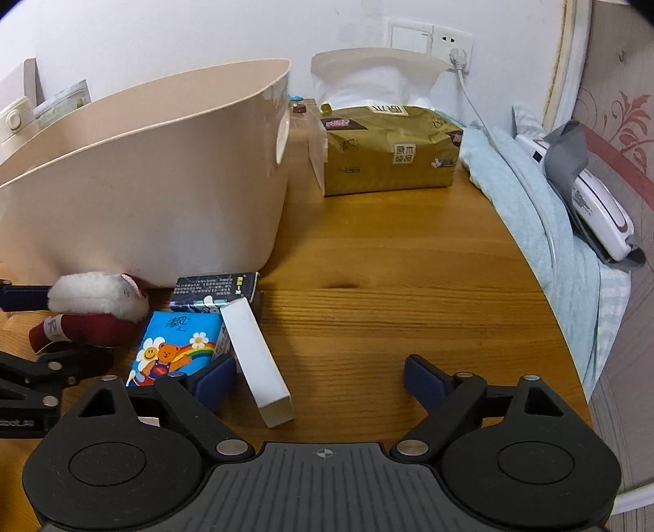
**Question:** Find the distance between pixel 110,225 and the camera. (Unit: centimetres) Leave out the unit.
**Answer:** 13.3

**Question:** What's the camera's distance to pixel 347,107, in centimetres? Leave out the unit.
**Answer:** 24.2

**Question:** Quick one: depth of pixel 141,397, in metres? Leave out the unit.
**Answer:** 0.075

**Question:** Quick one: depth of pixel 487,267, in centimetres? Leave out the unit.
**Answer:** 20.8

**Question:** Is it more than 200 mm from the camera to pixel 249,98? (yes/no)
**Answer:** No

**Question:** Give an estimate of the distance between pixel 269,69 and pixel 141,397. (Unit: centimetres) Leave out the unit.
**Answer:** 27.9

